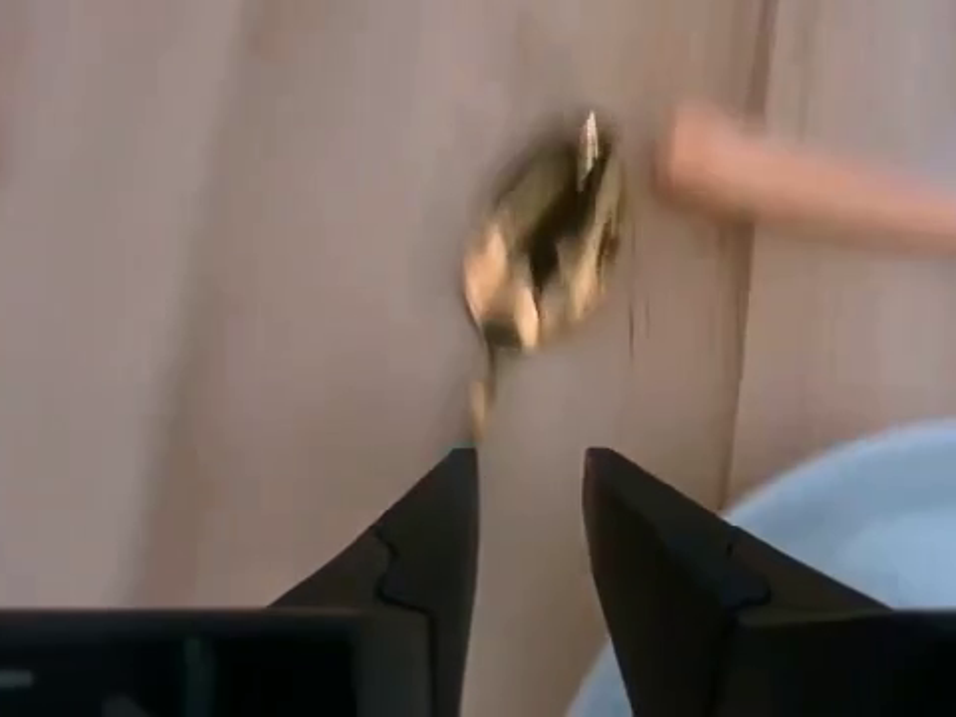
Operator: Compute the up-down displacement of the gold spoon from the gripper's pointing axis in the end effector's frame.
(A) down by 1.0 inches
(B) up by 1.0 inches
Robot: (B) up by 1.0 inches
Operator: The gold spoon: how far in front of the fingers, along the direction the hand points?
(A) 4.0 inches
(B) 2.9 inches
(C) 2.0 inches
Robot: (C) 2.0 inches
